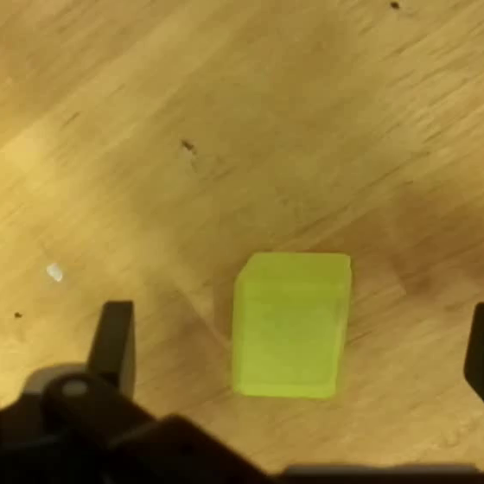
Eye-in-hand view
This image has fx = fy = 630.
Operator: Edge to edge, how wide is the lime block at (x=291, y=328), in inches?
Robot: 1.2
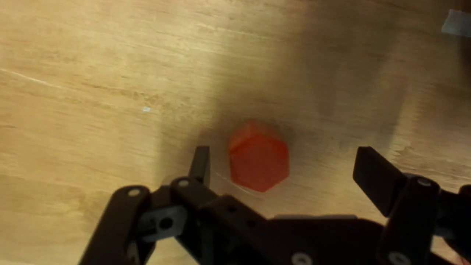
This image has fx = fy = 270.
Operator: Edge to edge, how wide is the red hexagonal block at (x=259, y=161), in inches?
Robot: 1.4
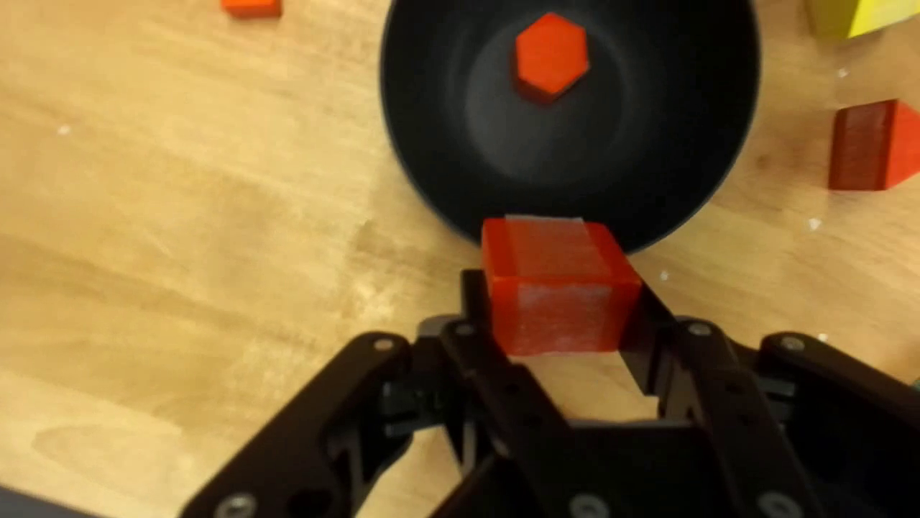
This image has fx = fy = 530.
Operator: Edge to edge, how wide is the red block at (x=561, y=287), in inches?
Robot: 1.7
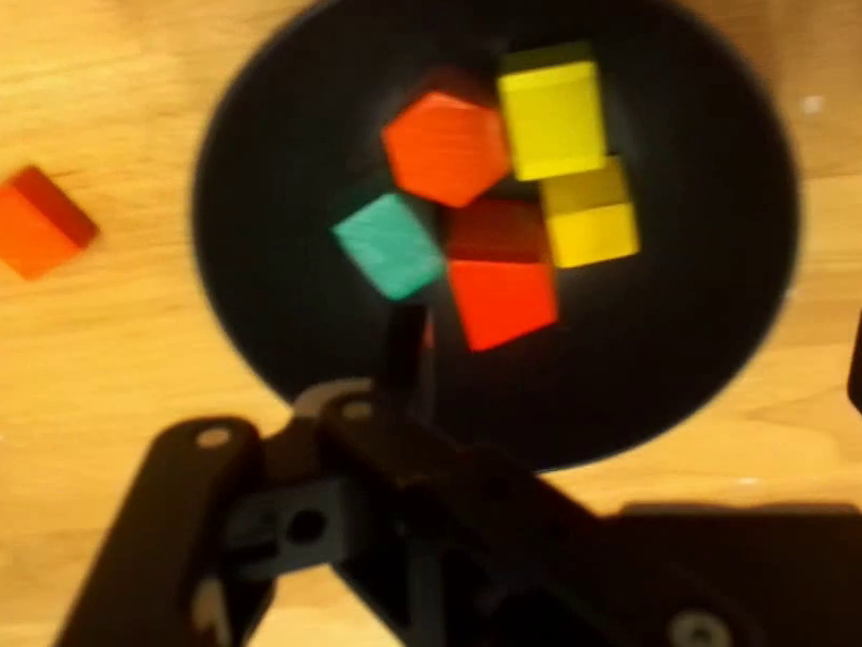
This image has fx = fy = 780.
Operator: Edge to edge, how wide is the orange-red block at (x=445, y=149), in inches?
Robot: 1.6
